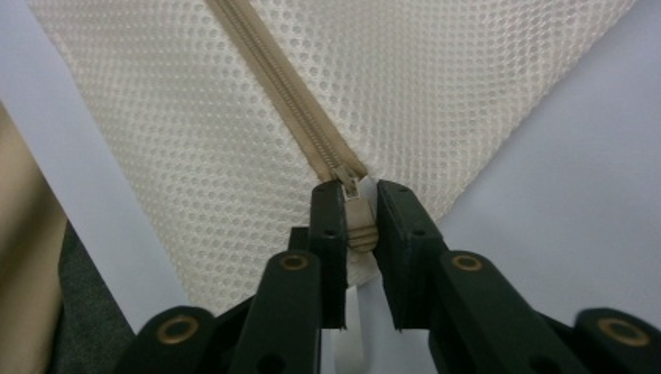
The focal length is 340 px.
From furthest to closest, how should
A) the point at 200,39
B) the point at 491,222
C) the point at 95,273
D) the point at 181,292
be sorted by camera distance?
the point at 95,273 > the point at 181,292 > the point at 491,222 > the point at 200,39

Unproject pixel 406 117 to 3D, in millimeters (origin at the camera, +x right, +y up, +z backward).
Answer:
(26, 24, -118)

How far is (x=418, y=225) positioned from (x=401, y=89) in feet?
0.203

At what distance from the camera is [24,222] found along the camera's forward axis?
7.33 inches

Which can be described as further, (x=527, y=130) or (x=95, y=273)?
(x=95, y=273)

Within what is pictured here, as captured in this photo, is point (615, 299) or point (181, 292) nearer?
point (615, 299)

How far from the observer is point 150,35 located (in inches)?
4.62

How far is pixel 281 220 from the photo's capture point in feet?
0.346

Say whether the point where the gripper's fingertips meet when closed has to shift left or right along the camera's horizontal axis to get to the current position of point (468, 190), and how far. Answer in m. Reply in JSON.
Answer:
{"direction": "right", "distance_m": 0.040}

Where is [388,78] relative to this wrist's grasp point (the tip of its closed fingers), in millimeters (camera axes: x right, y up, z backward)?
(12, 45, -7)

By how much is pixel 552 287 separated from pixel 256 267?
10.6cm

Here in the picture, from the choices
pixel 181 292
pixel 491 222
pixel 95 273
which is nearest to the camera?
pixel 491 222

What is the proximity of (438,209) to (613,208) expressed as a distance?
0.070m

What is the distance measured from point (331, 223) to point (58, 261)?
0.658ft

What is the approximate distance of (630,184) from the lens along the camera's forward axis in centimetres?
12.7

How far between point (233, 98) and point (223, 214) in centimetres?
3.7

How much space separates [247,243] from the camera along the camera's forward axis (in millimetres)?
109

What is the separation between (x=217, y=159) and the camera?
0.112 m

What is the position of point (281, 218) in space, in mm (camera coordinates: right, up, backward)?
(-15, -10, -105)

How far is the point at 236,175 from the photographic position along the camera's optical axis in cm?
10.9

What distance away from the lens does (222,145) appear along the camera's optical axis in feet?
0.364

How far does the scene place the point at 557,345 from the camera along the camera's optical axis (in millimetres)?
48

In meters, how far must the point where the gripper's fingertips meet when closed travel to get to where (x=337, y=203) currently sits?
0.028

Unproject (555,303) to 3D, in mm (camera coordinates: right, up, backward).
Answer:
(82, -42, -122)

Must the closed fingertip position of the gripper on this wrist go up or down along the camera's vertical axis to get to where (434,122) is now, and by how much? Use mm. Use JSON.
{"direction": "up", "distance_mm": 30}

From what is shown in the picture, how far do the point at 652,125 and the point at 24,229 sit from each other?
303 millimetres
